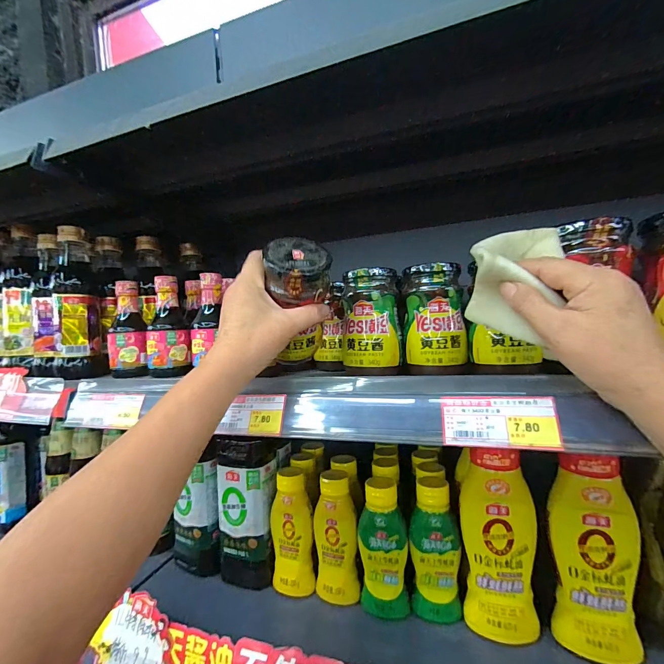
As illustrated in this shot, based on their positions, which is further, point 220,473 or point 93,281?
point 93,281

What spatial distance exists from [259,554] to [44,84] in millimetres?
1406

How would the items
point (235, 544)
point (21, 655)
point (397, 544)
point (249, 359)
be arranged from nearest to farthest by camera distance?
point (21, 655)
point (249, 359)
point (397, 544)
point (235, 544)

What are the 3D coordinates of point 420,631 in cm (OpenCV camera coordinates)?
(10.5, 35.3, 40.5)

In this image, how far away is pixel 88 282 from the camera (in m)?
0.555

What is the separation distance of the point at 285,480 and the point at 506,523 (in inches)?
10.72

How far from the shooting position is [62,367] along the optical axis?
0.541 m

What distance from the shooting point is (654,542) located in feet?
1.302

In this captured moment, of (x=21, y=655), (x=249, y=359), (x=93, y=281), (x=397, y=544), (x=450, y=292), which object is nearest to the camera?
(x=21, y=655)

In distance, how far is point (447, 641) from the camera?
1.274 feet

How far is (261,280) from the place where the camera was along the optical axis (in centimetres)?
31.2

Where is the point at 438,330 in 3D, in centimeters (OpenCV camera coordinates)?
(11.3, -0.2, 36.3)

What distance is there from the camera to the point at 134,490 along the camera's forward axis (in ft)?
0.705

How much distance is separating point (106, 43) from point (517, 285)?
145.9 centimetres

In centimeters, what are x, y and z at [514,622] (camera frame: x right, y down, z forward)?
(20.1, 31.9, 37.8)

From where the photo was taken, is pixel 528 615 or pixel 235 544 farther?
pixel 235 544

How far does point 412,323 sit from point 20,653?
1.188 ft

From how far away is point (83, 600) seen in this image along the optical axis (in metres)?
0.185

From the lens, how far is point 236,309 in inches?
11.69

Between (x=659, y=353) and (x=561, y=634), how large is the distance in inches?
14.71

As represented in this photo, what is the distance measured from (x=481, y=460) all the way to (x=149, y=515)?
1.101 feet

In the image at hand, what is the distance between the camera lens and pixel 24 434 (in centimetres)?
68.4

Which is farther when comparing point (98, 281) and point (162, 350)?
point (98, 281)
